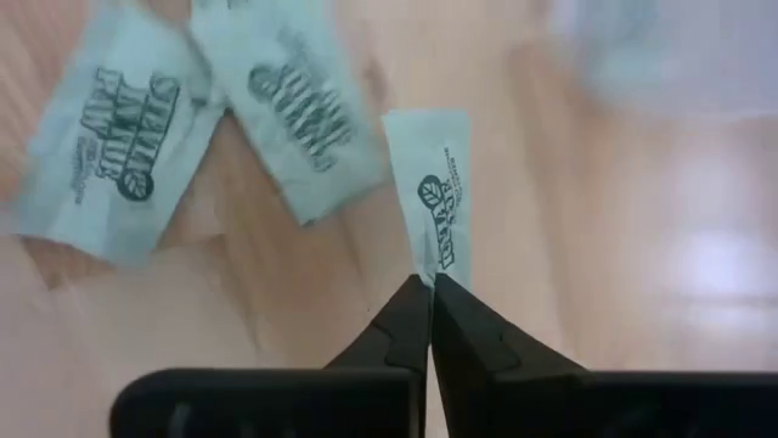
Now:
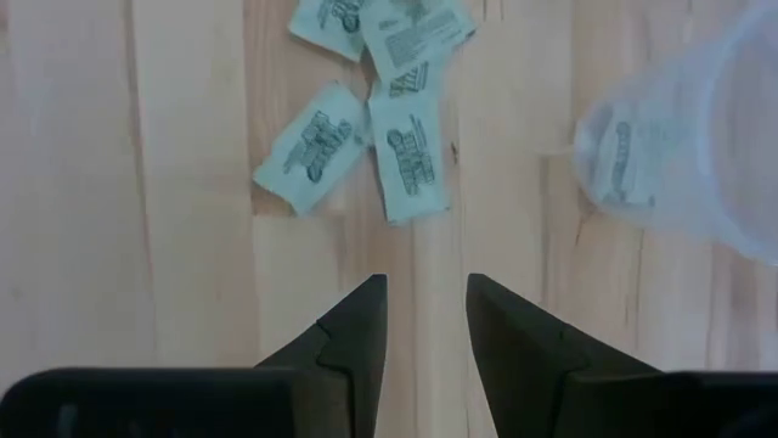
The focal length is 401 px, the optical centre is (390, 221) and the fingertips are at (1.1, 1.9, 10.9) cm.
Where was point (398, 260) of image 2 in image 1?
[335, 273]
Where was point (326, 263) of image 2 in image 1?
[219, 316]
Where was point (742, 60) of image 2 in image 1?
out of view
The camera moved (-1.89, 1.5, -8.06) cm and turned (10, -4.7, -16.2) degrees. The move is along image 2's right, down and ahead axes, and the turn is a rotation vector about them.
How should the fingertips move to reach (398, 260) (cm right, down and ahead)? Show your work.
Match in image 1: (335, 273)
Lens distortion: small
With the camera's turn undone = (335, 273) rotated by (-10, 4.7, 16.2) degrees = (344, 331)
Parallax in y = 331 − 260 = 71 px
Pixels from centre = 331 − 221 = 110 px
Depth = (focal length × move down − pixels from centre × move ahead) ÷ parallax = (401 × 1.5 − 110 × (-8.06)) ÷ 71 = (601.5 − (-886.6)) ÷ 71 = 1488.1 ÷ 71 = 21.0 cm
Right of the camera = (x − centre x) × depth ÷ focal length = (398 − 390) × 21.0 ÷ 401 = 0.4 cm
Down from the camera = (y − centre y) × depth ÷ focal length = (260 − 221) × 21.0 ÷ 401 = 2.0 cm
Offset = (right, down, depth) − fingertips = (0.4, 2.0, 21.0) − (1.1, 1.9, 10.9) = (-0.7, 0.1, 10.1) cm
Between the fingers? no
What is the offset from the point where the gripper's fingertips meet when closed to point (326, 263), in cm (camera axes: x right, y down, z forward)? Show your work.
Match in image 1: (219, 316)
Lens distortion: small
With the camera's turn undone = (219, 316) rotated by (-10, 4.7, 16.2) degrees = (220, 339)
Parallax in x = 220 − 326 = -106 px
Pixels from centre = 220 − 390 = -170 px
Depth = (focal length × move right − pixels from centre × move ahead) ÷ parallax = (401 × (-1.89) − (-170) × (-8.06)) ÷ (-106) = (-757.89 − 1370.2) ÷ (-106) = -2128.09 ÷ (-106) = 20.1 cm
Right of the camera = (x − centre x) × depth ÷ focal length = (326 − 390) × 20.1 ÷ 401 = -3.2 cm
Down from the camera = (y − centre y) × depth ÷ focal length = (263 − 221) × 20.1 ÷ 401 = 2.1 cm
Offset = (right, down, depth) − fingertips = (-3.2, 2.1, 20.1) − (1.1, 1.9, 10.9) = (-4.3, 0.2, 9.2) cm
Between the fingers? no
